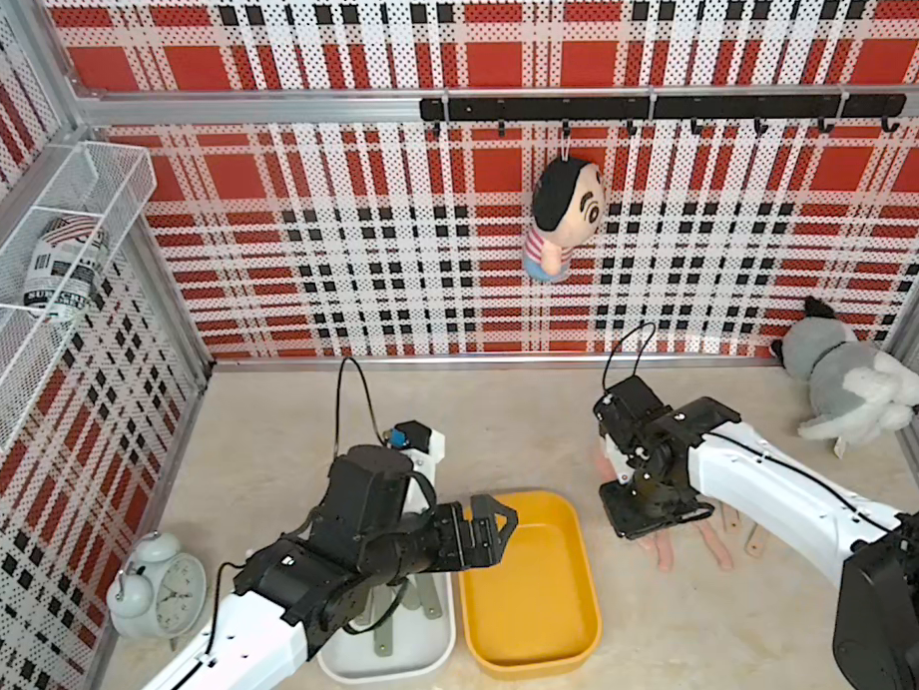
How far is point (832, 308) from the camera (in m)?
1.19
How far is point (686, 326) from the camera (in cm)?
125.6
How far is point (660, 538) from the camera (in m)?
1.02
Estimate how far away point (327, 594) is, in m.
0.54
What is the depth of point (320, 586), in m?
0.54
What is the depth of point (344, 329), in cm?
124.6
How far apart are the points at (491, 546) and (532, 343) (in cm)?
65.4
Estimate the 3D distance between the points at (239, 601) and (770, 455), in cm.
43.7
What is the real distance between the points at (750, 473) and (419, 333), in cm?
77.3
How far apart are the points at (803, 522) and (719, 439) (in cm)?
10.5
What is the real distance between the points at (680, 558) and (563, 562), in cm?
16.1
